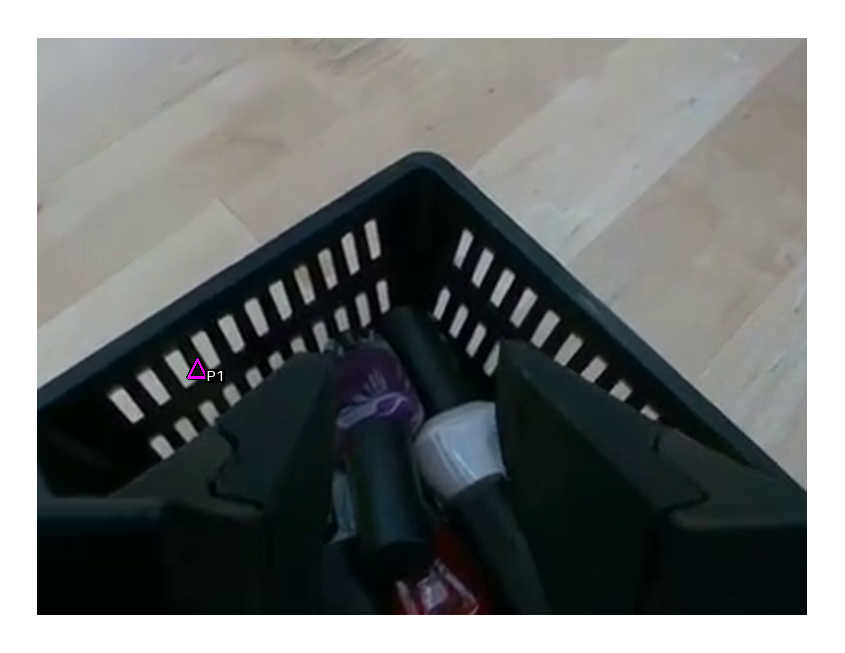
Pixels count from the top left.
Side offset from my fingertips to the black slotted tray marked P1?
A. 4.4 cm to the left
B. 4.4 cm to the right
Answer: A.
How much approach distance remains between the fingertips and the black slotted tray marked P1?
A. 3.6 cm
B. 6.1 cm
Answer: A.
